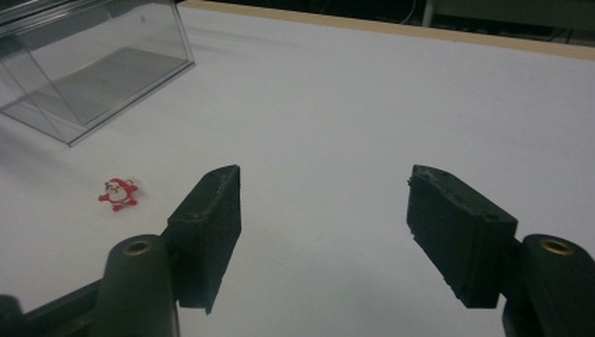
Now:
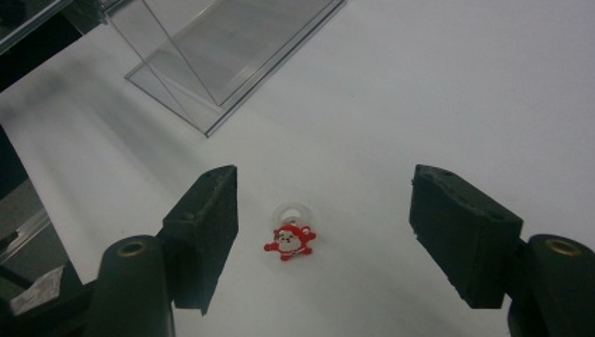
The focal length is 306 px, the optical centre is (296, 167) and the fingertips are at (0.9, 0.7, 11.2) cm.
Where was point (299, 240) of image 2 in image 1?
[125, 191]
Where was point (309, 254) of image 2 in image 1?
[134, 205]
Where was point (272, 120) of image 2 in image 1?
[126, 133]
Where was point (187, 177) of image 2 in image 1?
[47, 174]
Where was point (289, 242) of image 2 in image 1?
[117, 192]
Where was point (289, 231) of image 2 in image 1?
[116, 183]
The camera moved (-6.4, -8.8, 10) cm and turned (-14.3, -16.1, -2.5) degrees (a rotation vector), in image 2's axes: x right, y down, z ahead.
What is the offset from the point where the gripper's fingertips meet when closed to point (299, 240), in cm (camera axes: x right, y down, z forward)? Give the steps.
Match in image 1: (125, 191)
Lens distortion: small
Without the rotation = (125, 191) rotated by (14.3, 16.1, 2.5) degrees = (224, 110)
Parallax in y = 110 − 240 = -130 px
Pixels from centre = 110 − 167 = -57 px
Depth = (focal length × move down − pixels from centre × move ahead) / parallax = (306 × (-8.8) − (-57) × 10) / (-130) = (-2692.8 − (-570)) / (-130) = -2122.8 / (-130) = 16.3 cm
Right of the camera = (x − centre x) × depth / focal length = (299 − 296) × 16.3 / 306 = 0.2 cm
Down from the camera = (y − centre y) × depth / focal length = (240 − 167) × 16.3 / 306 = 3.9 cm
From the fingertips = (right, down, depth) − fingertips = (0.2, 3.9, 16.3) − (0.9, 0.7, 11.2) = (-0.7, 3.2, 5.1) cm
Would closing now pinch that exact spot? no
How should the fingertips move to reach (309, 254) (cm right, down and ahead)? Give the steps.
Match in image 1: (134, 205)
Lens distortion: small
Without the rotation = (134, 205) rotated by (14.3, 16.1, 2.5) degrees = (232, 123)
Parallax in y = 123 − 254 = -131 px
Pixels from centre = 123 − 167 = -44 px
Depth = (focal length × move down − pixels from centre × move ahead) / parallax = (306 × (-8.8) − (-44) × 10) / (-131) = (-2692.8 − (-440)) / (-131) = -2252.8 / (-131) = 17.2 cm
Right of the camera = (x − centre x) × depth / focal length = (309 − 296) × 17.2 / 306 = 0.7 cm
Down from the camera = (y − centre y) × depth / focal length = (254 − 167) × 17.2 / 306 = 4.9 cm
From the fingertips = (right, down, depth) − fingertips = (0.7, 4.9, 17.2) − (0.9, 0.7, 11.2) = (-0.2, 4.2, 6.0) cm
Would closing now pinch that exact spot? no
